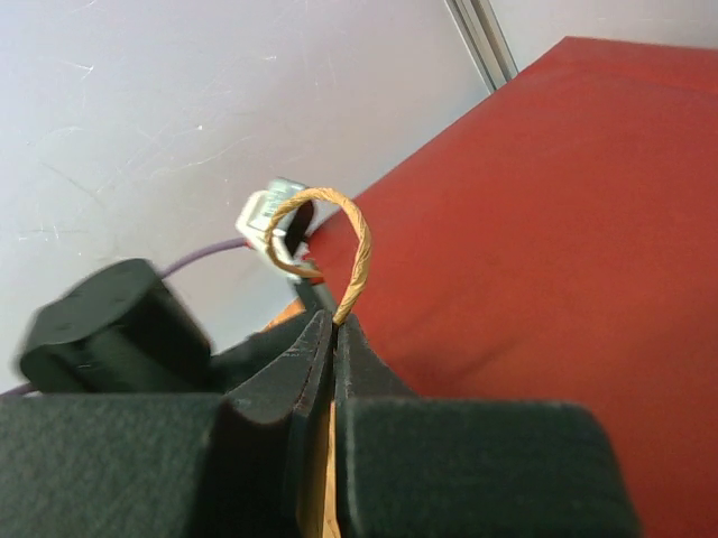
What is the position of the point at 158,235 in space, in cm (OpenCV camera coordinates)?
(-23.7, -3.6, 52.1)

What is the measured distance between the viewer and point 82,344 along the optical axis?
0.181 meters

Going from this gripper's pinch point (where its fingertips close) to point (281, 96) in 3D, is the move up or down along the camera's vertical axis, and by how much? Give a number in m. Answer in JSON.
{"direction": "up", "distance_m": 0.212}

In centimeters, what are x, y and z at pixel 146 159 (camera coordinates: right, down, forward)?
(-23.0, -11.7, 47.7)

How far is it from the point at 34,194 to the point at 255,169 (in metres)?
0.232

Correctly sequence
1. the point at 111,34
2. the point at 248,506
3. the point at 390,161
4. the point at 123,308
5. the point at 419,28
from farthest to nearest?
the point at 390,161
the point at 419,28
the point at 111,34
the point at 123,308
the point at 248,506

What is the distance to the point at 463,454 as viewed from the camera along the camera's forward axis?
31 millimetres

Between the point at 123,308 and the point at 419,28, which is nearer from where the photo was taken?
the point at 123,308

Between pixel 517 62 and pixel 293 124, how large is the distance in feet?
0.936

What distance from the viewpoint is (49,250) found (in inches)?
19.12

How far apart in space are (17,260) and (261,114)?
31.6cm

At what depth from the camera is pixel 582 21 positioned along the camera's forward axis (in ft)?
1.293

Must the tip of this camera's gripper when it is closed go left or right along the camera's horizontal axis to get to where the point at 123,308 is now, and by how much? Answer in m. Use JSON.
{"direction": "left", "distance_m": 0.094}

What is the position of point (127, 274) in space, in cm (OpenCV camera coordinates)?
(-11.3, 0.4, 21.4)

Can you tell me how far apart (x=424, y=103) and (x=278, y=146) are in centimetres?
19.6

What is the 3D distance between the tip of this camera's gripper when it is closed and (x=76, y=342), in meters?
0.114

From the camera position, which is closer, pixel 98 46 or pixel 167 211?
pixel 98 46

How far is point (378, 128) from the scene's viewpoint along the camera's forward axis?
55.4cm

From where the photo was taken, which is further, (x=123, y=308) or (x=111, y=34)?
(x=111, y=34)

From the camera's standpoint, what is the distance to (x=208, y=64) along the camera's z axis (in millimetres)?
453

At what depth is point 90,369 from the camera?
18.6 cm

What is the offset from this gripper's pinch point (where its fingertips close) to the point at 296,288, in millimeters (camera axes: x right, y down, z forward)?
(-28, -7, 102)

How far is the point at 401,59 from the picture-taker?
0.522 metres

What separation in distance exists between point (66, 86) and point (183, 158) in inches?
4.87

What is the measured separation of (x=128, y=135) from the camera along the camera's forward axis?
18.07 inches

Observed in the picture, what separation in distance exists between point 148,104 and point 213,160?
0.086 metres

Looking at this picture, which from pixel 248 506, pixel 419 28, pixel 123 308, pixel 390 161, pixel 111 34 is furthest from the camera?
pixel 390 161
